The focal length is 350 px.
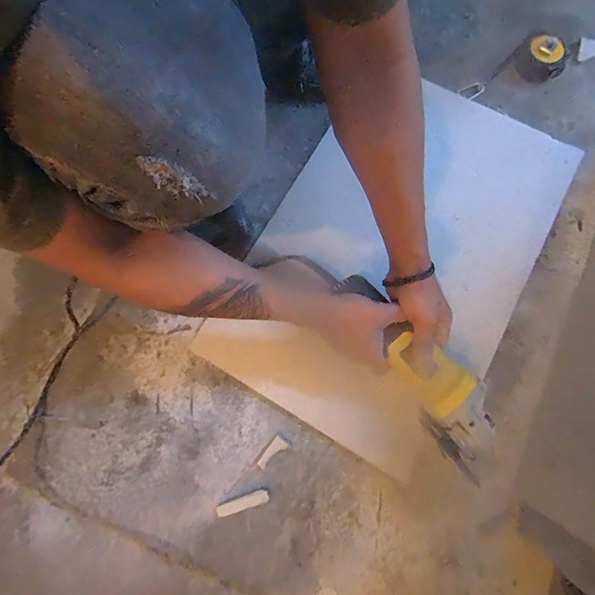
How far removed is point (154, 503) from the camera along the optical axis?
0.52 metres

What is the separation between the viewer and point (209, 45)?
0.547 ft

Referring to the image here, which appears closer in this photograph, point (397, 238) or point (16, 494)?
point (397, 238)

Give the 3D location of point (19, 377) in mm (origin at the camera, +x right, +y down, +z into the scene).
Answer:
(-425, 118, 579)

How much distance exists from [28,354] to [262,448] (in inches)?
15.47

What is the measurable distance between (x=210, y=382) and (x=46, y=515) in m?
0.29

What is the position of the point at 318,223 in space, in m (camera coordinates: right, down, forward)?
(0.037, -0.124, 0.568)

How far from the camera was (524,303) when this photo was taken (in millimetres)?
547

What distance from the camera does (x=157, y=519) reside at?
52.0cm

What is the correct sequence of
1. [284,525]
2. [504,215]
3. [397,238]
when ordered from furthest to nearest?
[504,215], [284,525], [397,238]

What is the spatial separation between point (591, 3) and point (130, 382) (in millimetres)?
1117

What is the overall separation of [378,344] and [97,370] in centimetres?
42.0

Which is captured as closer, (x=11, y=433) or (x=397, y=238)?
(x=397, y=238)

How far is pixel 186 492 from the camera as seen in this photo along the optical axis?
51.9 cm

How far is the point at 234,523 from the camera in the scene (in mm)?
510

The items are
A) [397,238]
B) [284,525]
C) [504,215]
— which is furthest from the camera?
[504,215]

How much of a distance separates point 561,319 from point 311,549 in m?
0.48

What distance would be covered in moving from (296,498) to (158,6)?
1.777 ft

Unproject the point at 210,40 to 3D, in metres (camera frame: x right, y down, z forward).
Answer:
(-0.043, -0.128, 0.167)

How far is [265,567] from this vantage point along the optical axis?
49.4cm

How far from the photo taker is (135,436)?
0.54 meters

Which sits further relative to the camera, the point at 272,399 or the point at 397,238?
the point at 272,399

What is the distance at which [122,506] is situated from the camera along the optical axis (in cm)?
52.5
